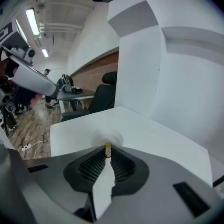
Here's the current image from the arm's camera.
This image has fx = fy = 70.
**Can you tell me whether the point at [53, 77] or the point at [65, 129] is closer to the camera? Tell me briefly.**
Should be the point at [65, 129].

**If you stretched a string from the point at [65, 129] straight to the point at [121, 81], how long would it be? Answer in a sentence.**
It's about 22.7 in.

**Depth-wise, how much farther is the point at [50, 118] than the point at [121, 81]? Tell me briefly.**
by 38.9 in

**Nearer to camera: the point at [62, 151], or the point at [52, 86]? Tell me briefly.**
The point at [52, 86], by the look of it.

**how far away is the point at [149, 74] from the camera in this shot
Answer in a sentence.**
It's roughly 15.2 in from the lens.

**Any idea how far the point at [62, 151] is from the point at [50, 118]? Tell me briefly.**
About 87.6 in, straight-line.

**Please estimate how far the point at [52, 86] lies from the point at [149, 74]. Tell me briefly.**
20.1 in

